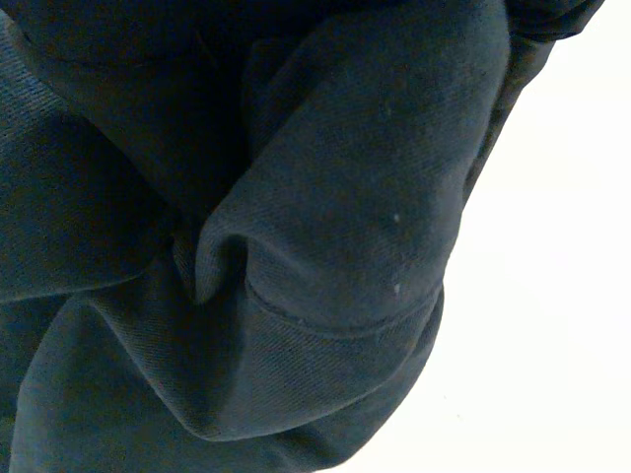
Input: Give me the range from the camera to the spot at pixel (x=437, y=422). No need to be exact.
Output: About 48 cm.
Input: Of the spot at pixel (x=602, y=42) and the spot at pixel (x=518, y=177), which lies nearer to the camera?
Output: The spot at pixel (x=518, y=177).
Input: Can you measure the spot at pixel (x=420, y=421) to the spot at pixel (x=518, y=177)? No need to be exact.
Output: About 39 cm.
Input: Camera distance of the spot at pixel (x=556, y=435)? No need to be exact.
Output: About 49 cm.
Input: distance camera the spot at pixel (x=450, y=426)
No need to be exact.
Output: About 48 cm.
